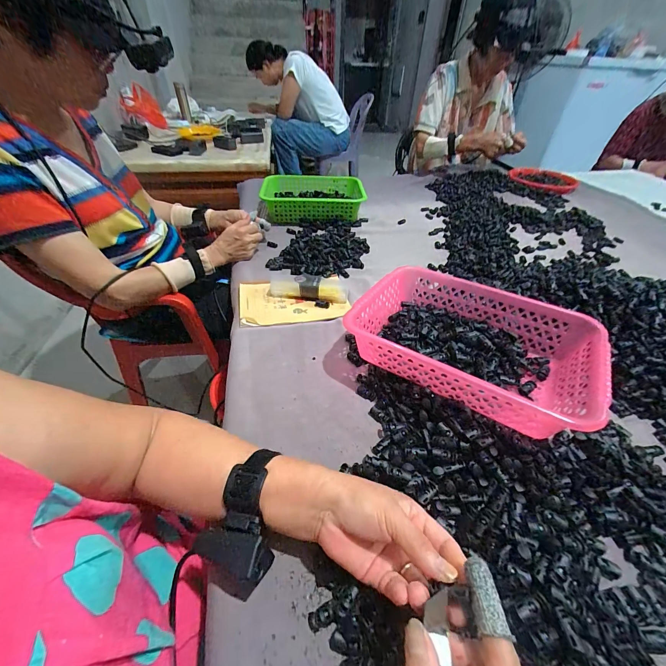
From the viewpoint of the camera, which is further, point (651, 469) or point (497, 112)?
point (497, 112)

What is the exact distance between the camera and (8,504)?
0.183m

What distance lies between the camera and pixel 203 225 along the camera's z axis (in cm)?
82.4

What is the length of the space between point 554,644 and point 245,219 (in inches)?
32.50

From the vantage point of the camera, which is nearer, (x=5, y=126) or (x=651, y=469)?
(x=651, y=469)

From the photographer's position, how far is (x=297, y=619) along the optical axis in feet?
0.876

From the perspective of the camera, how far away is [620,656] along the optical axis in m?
0.244

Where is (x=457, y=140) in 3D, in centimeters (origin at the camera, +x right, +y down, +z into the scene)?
(45.8, -70.5, 112.2)

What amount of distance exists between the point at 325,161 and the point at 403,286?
2.394 m

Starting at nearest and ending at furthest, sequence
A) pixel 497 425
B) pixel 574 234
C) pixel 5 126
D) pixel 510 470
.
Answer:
1. pixel 510 470
2. pixel 497 425
3. pixel 5 126
4. pixel 574 234

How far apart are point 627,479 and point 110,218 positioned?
88.4 cm

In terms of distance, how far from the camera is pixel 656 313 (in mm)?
476

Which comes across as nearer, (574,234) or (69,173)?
(69,173)

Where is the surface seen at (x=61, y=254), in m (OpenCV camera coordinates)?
(-0.460, -0.133, 0.519)

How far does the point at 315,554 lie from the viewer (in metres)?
0.299

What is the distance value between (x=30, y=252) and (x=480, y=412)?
2.453ft

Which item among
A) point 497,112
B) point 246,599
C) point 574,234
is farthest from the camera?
point 497,112

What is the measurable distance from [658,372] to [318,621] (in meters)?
0.543

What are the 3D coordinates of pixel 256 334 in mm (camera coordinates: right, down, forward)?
(-132, 3, 529)

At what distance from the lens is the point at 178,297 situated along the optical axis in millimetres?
658

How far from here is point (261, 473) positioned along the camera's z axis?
294 millimetres

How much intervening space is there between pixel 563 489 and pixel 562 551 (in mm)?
79

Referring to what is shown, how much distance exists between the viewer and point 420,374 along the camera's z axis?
0.404 metres
